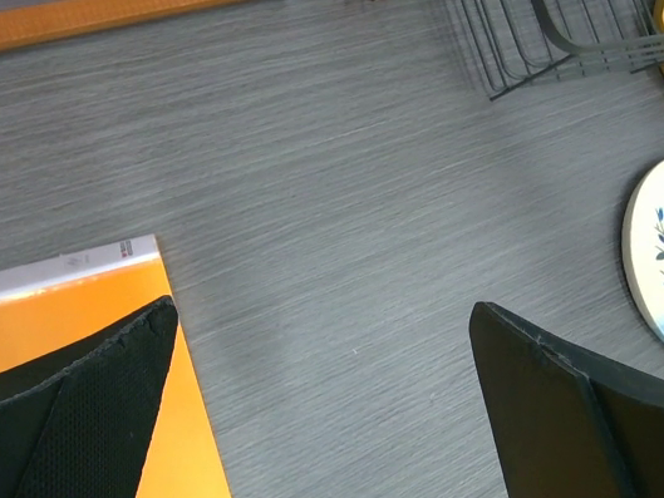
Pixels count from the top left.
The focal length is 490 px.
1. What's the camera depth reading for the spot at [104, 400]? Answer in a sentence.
Along the camera's viewing axis, the spot at [104, 400] is 10.2 cm out.
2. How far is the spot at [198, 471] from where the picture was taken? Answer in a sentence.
The camera is separated from the spot at [198, 471] by 31.4 cm.
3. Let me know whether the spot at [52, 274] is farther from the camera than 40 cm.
No.
